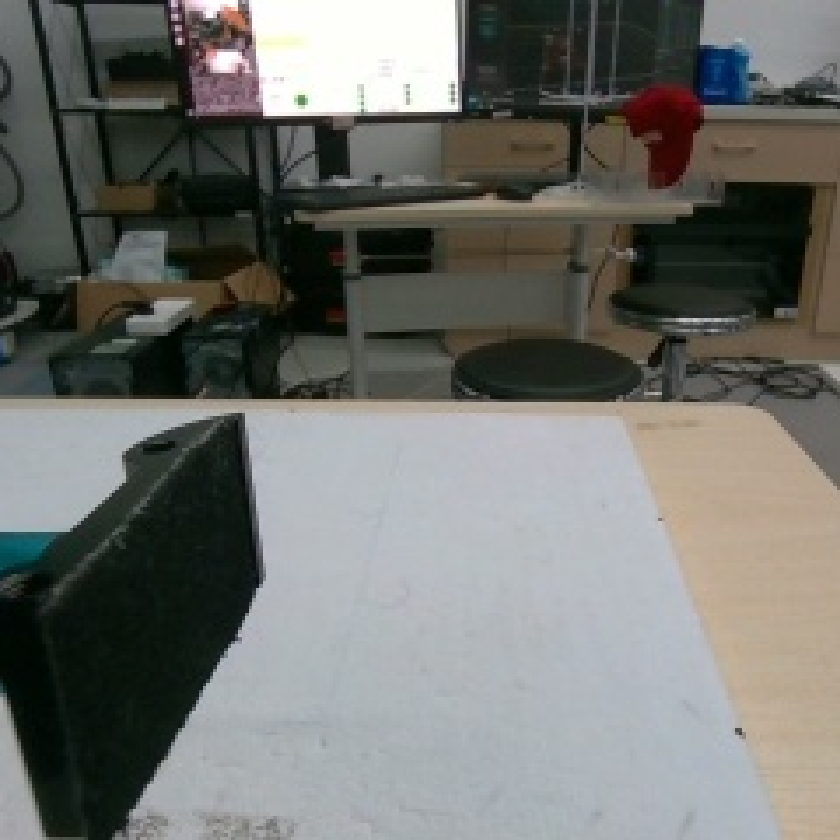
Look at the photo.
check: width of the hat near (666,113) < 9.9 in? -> Yes
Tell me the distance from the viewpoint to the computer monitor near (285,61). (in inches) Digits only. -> 64.7
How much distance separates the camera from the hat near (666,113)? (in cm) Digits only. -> 151.9
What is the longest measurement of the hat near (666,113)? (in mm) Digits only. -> 187
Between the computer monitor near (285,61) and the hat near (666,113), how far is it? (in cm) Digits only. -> 82.6
